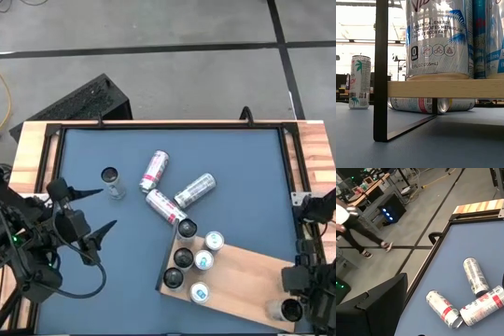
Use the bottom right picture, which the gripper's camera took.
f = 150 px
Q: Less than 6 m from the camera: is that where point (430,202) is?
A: Yep.
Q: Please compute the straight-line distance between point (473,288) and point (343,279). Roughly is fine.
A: Approx. 2.9 m.
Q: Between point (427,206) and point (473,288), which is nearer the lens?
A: Point (473,288).
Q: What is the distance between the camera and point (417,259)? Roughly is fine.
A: Approx. 2.1 m.
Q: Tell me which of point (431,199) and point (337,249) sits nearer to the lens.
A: Point (337,249).
